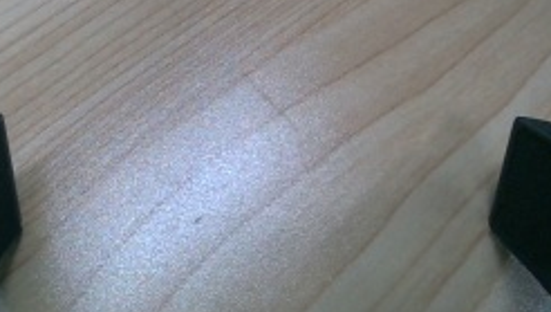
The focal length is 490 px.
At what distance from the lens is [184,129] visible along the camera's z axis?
0.335ft

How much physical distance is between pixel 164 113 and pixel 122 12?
0.094 ft

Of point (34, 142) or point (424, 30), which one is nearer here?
point (34, 142)

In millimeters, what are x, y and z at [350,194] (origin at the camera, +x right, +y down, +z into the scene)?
(15, 8, 101)

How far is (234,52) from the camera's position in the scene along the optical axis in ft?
0.361

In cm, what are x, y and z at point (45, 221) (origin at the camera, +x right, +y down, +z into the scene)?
(-4.5, 1.3, 9.1)

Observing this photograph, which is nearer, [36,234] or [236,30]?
[36,234]

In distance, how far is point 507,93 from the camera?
0.375 ft

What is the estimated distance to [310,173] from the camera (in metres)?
0.102

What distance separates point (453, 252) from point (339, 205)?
0.93 inches

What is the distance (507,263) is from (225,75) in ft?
0.225

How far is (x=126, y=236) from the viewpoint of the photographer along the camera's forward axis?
0.303ft

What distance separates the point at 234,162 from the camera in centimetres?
10.1

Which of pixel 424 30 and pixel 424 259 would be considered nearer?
pixel 424 259

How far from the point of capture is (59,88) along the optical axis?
102mm

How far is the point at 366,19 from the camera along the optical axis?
11.8 cm

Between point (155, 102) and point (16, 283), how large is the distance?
0.045 metres

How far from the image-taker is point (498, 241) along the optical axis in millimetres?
101

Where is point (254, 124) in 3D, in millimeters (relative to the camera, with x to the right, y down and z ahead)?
(-5, -7, 104)

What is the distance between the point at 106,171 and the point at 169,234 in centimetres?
1.9

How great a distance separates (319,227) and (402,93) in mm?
37
